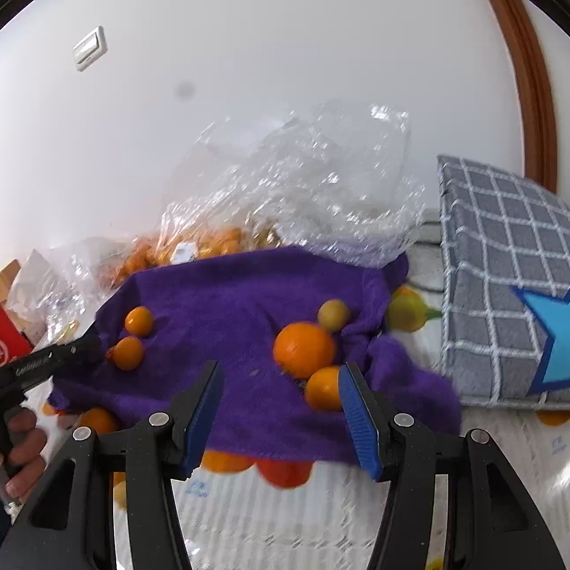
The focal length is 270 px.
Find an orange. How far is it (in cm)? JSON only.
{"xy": [303, 347], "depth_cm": 17.7}
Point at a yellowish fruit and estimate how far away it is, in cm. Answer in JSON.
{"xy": [335, 315], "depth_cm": 21.5}
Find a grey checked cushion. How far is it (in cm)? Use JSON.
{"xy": [507, 232], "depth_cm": 20.6}
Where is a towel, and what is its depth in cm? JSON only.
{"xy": [225, 309], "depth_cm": 29.1}
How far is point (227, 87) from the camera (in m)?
0.342
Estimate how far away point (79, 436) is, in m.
0.058
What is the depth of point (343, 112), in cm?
20.0
